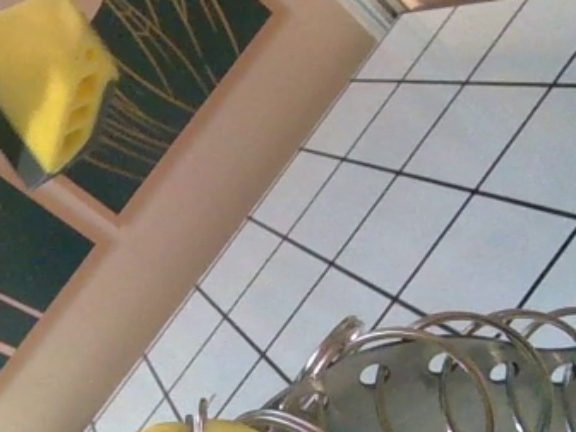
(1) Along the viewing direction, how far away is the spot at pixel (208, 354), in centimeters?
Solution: 67.1 cm
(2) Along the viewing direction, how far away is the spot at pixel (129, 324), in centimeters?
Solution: 82.1 cm
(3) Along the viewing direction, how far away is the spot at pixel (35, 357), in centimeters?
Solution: 78.0 cm
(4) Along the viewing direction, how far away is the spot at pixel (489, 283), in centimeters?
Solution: 46.7 cm
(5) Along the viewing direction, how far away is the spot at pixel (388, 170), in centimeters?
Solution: 63.7 cm
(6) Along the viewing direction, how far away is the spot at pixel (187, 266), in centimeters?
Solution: 83.7 cm
